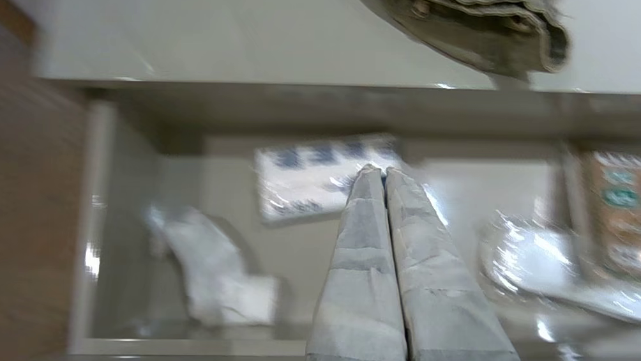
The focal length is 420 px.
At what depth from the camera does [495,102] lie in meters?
0.459

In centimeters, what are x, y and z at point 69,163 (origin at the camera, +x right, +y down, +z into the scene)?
(-60.5, -4.0, 104.5)

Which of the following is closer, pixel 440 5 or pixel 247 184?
pixel 440 5

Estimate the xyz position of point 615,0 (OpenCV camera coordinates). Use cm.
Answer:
(32.6, -19.8, 44.5)

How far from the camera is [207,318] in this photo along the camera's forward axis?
47.8 centimetres

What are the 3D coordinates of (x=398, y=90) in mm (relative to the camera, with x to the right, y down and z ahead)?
(83, -93, 433)

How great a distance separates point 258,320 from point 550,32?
434 mm

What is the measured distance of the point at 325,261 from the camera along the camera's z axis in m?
0.577

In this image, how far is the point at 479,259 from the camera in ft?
1.889

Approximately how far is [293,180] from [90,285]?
264mm

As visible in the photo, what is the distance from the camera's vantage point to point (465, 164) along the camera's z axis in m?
0.616

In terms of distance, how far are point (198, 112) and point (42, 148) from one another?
2.407 ft

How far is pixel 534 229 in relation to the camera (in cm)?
56.7

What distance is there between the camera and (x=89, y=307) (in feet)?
1.388

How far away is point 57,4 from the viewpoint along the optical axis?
0.436 metres

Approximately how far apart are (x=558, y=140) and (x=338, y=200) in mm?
356

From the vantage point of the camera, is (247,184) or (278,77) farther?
(247,184)

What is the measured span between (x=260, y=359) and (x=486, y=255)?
351 millimetres

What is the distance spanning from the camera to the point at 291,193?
56.4cm

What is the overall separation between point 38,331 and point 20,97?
22.70 inches
